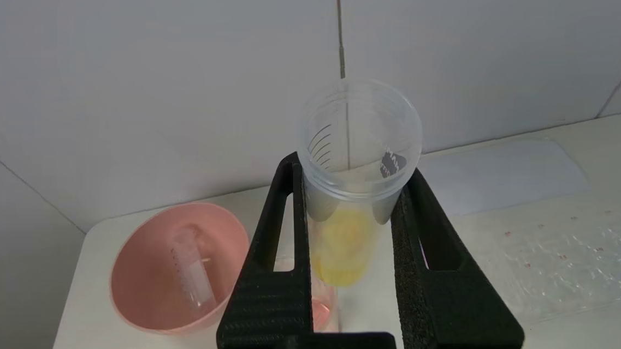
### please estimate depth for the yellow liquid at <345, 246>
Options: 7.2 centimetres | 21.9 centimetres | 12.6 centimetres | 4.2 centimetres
12.6 centimetres

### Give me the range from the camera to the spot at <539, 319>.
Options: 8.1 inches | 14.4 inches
14.4 inches

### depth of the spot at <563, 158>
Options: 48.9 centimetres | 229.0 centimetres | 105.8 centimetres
48.9 centimetres

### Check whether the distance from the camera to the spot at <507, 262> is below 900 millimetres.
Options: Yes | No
Yes

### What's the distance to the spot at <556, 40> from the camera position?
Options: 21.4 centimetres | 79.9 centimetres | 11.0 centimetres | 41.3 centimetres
41.3 centimetres

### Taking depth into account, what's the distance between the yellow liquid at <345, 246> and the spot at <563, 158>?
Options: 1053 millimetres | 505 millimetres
505 millimetres

